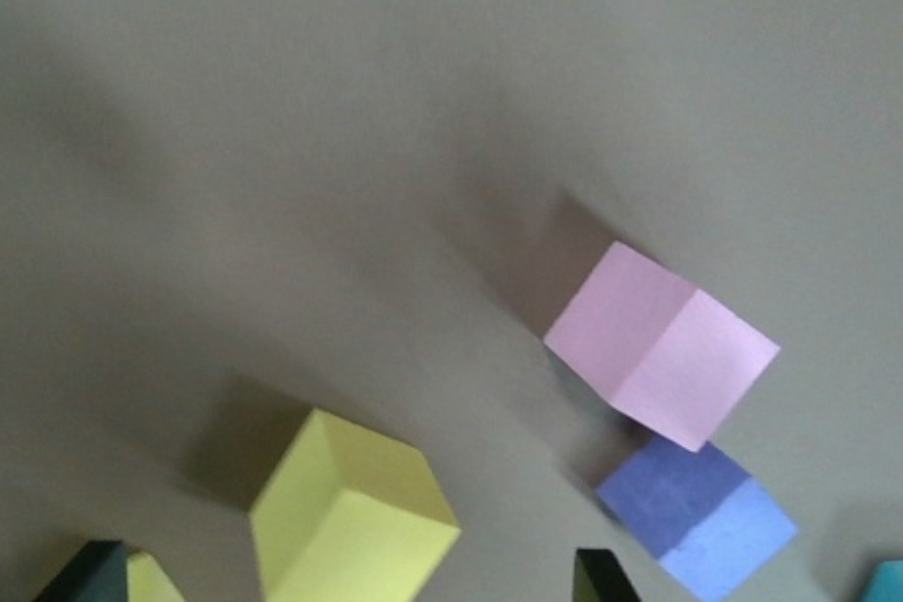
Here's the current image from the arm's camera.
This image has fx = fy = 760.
Suppose I rotate this shot 90° clockwise to make it portrait. Will the yellow block at (350, 516) sit higher or lower in the frame than the pink block at (642, 335)?
A: lower
B: higher
B
With columns numbered from the left edge, is the column shift that would bring the pink block at (642, 335) to the centre positive or negative?
A: positive
B: negative
B
A mislabeled point sits on the yellow block at (350, 516) although it was supposed to mark the purple block at (663, 487). Is the mistake an offset to the right or left?
A: right
B: left
B
If you spun the picture half a turn, which of the purple block at (663, 487) or the pink block at (642, 335) would sit higher in the frame?
A: the purple block
B: the pink block
A
